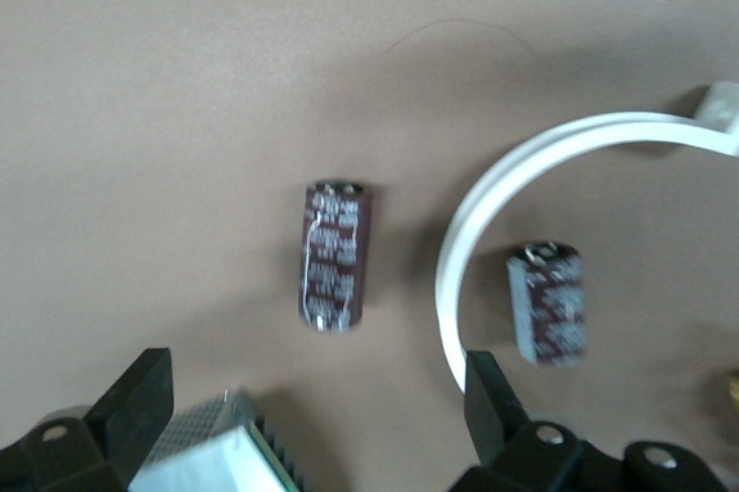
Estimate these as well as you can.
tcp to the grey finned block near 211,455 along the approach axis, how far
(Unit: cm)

In the gripper's forward direction, the gap from the tips to the grey finned block near 211,455 measures 5.5 cm.

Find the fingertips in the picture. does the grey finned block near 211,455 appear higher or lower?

The grey finned block near 211,455 is lower in the picture.

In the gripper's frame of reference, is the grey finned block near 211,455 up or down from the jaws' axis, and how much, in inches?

For the arm to point straight at the grey finned block near 211,455, its up/down shift in the gripper's own frame is 2.5 in down.

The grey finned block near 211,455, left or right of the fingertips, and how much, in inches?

In the left-right direction, the grey finned block near 211,455 is displaced from the claw by 2.1 in left.

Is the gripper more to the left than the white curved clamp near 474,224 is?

yes

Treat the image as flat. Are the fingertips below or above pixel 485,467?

In the image, the fingertips are above pixel 485,467.

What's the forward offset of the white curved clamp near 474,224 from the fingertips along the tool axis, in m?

Along where the gripper points, the separation between its tips and the white curved clamp near 474,224 is 0.046 m.

